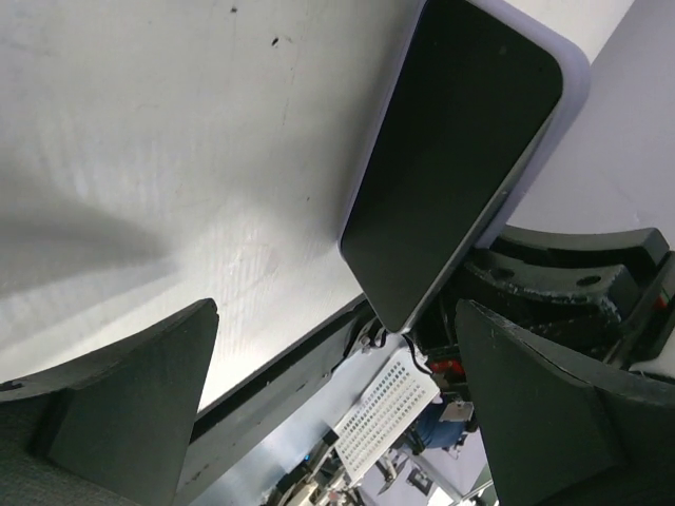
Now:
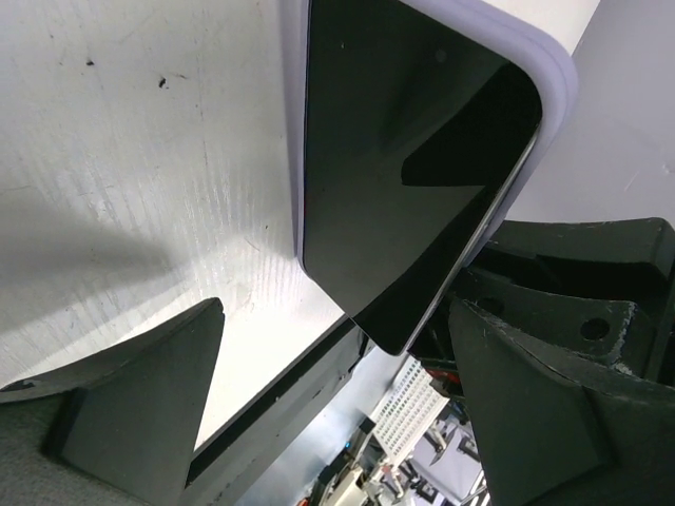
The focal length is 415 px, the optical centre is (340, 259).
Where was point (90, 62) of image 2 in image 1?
[234, 9]
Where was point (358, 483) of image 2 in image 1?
[311, 498]
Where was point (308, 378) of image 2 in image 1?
[297, 369]
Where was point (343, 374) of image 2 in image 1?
[326, 372]
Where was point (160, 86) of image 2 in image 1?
[272, 44]
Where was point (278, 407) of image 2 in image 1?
[266, 393]
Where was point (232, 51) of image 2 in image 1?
[329, 28]
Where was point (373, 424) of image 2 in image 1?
[337, 437]
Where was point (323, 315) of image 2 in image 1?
[325, 305]
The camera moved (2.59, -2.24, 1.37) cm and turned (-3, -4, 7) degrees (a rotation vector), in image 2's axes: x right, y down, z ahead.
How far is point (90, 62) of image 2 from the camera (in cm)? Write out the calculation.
Match in image 1: (234, 9)
Lens distortion: small
Without the rotation = (234, 9) rotated by (3, 4, -7) degrees = (230, -3)
Disparity in x = 230 - 90 = 140 px
Pixels from centre = 230 - 340 = -110 px
Depth = (focal length · move right - pixels from centre · move ahead) / disparity = (415 · 2.59 - (-110) · 1.37) / 140 = (1074.85 - (-150.7)) / 140 = 1225.55 / 140 = 8.8 cm
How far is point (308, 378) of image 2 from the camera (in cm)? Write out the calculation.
Match in image 1: (297, 369)
Lens distortion: small
Without the rotation = (297, 369) rotated by (3, 4, -7) degrees = (339, 348)
Disparity in x = 339 - 308 = 31 px
Pixels from centre = 339 - 340 = -1 px
Depth = (focal length · move right - pixels from centre · move ahead) / disparity = (415 · 2.59 - (-1) · 1.37) / 31 = (1074.85 - (-1.37)) / 31 = 1076.22 / 31 = 34.7 cm
